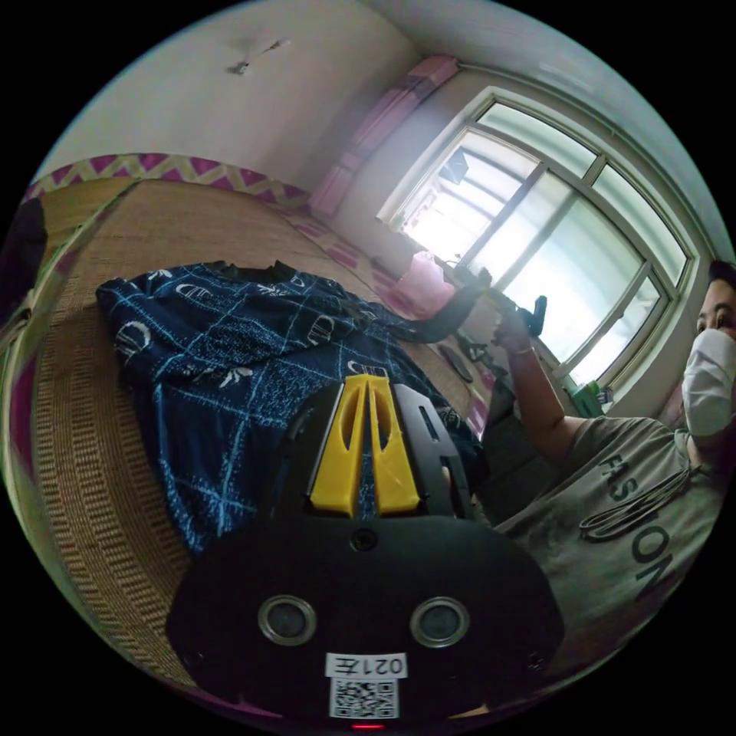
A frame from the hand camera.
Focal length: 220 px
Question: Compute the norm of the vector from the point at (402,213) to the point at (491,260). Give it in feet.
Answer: 3 ft

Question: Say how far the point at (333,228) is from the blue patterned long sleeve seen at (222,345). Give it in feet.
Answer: 7 ft

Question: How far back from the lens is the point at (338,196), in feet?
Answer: 5 ft

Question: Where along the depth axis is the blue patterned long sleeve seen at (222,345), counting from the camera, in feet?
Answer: 1 ft

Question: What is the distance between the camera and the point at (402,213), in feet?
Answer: 5 ft

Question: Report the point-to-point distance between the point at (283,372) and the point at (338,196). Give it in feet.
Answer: 7 ft

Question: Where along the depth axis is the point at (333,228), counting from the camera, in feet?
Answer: 6 ft

